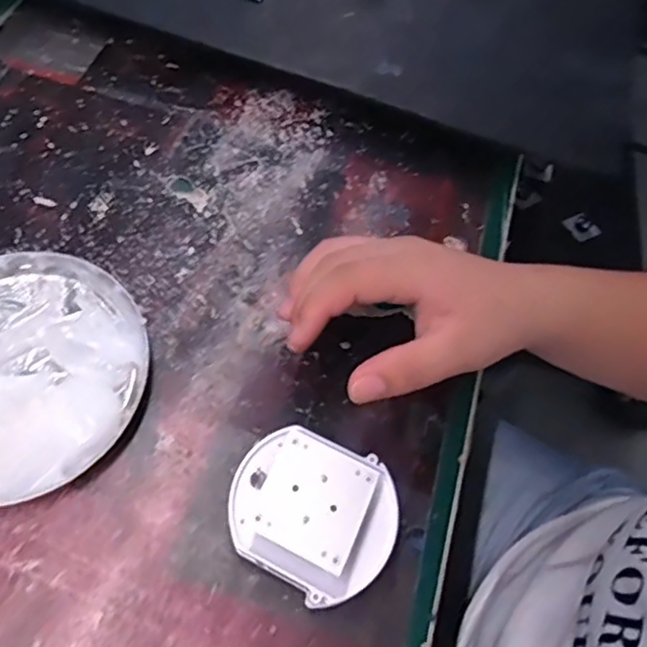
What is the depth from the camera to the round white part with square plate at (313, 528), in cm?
27.2
